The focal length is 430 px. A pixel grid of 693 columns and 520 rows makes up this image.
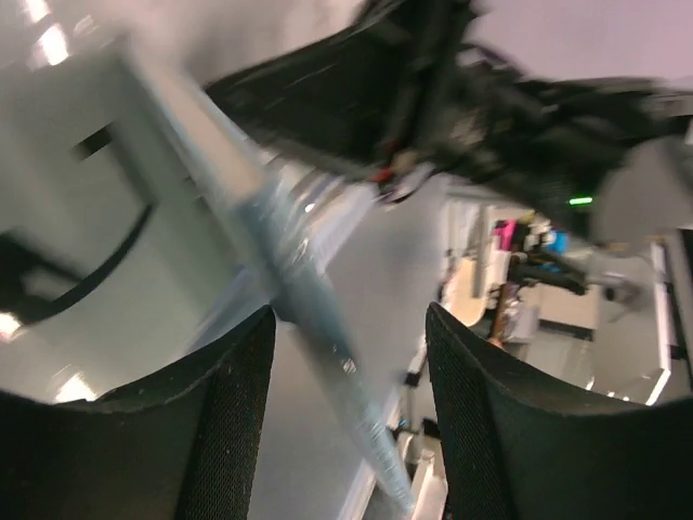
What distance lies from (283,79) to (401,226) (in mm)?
398

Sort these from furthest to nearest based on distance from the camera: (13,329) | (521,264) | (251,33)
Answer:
(521,264) > (251,33) > (13,329)

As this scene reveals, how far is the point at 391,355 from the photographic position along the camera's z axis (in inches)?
24.14

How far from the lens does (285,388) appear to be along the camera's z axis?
0.343 meters

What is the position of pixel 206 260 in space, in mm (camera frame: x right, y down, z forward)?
(-82, 0, 237)

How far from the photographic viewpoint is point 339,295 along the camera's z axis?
1.354 feet

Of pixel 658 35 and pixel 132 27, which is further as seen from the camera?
pixel 658 35

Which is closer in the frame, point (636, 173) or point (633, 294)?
point (636, 173)

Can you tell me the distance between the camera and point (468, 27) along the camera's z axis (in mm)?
189

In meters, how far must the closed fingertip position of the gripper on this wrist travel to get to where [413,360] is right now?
0.623

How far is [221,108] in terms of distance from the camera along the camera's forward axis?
0.563 ft

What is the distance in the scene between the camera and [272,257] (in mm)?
120

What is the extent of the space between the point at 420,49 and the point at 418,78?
0.042 feet

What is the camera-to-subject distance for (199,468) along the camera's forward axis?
78 millimetres

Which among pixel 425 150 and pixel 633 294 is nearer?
pixel 425 150

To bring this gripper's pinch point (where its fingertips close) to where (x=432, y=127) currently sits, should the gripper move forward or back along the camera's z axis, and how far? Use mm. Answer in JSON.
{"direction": "forward", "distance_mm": 48}

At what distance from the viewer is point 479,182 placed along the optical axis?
9.46 inches

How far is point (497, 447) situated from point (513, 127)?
19.0 centimetres

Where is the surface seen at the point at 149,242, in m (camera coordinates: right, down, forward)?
(-0.096, -0.009, 0.200)

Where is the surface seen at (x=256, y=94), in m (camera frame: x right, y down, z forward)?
(-0.040, -0.069, 0.175)

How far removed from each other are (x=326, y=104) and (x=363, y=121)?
0.73 inches

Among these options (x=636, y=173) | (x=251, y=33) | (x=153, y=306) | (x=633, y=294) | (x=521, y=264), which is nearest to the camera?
(x=636, y=173)

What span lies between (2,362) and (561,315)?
4.369 meters

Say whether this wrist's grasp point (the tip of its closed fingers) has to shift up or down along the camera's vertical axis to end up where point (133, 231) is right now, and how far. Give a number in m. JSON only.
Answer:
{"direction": "up", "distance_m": 0.032}

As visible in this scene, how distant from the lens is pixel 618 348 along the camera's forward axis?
0.798m

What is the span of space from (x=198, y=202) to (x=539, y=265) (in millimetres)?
1229

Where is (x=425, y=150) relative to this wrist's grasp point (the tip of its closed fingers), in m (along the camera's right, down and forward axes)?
(0.036, -0.071, 0.049)
